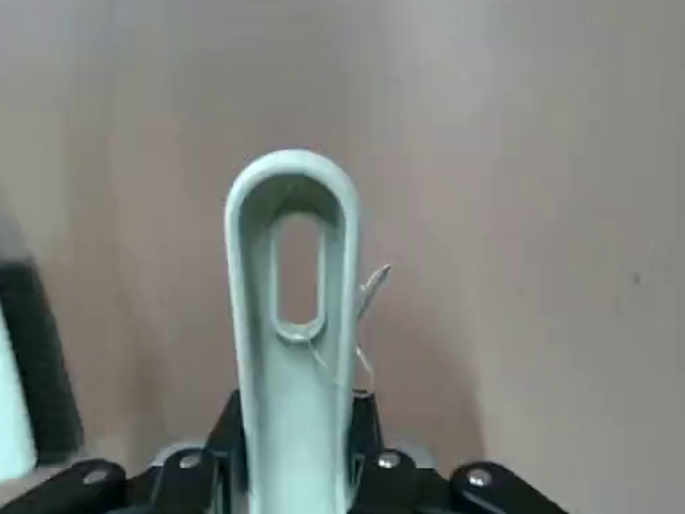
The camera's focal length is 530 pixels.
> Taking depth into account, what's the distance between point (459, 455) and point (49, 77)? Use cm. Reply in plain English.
Straight-line distance, point (459, 455) to point (49, 77): 39.4 cm.
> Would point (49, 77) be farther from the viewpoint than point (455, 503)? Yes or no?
yes
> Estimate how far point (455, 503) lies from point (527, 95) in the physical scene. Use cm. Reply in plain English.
The distance from point (527, 95) to point (455, 503) is 29.6 cm.
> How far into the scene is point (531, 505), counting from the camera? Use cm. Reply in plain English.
The camera is separated from point (531, 505) by 9.5 cm.
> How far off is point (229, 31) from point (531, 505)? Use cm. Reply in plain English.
Measured in 3D, the distance from point (531, 505) to point (229, 31) is 35.2 cm.
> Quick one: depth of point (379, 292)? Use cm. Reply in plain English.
The z-distance from the camera to point (379, 292) is 34.9 cm.
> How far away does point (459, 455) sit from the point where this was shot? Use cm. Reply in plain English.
From the viewpoint of this photo, point (459, 455) is 34.2 cm away.
